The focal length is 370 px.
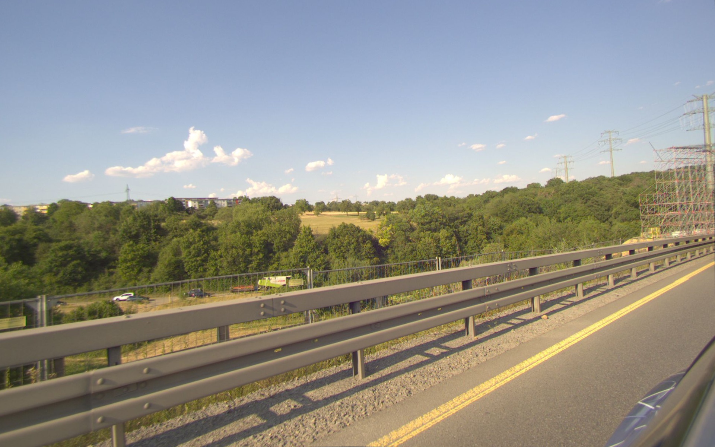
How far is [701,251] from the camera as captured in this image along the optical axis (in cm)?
1647

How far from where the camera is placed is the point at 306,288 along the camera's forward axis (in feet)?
187

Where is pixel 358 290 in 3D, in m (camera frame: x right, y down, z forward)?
(0.87, 10.70, 57.67)

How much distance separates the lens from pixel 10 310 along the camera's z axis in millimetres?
25980

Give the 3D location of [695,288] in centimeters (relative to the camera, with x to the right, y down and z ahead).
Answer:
(737, 144, 795)

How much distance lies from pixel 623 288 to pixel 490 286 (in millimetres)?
3018

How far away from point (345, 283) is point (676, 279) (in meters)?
49.2

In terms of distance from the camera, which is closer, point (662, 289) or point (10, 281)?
point (662, 289)

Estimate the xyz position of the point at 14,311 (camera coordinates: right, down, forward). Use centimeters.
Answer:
(-2381, 623, 2604)

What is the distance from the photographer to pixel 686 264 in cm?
1224

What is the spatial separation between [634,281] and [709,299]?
2.14 metres

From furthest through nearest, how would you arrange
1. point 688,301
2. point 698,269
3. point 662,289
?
1. point 698,269
2. point 662,289
3. point 688,301

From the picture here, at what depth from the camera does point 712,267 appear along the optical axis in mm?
11606

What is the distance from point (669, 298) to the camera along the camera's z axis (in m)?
6.97

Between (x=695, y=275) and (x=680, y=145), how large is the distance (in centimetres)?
8020

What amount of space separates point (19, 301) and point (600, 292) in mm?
33826

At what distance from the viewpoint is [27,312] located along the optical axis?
2635 cm

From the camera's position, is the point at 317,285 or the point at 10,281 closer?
the point at 10,281

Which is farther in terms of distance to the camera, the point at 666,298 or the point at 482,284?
the point at 482,284

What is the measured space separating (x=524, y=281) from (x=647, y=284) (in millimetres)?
3175

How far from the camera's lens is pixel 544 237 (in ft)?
248

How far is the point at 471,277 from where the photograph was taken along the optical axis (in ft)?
218

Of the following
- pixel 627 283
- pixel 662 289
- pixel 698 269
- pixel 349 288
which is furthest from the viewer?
pixel 349 288
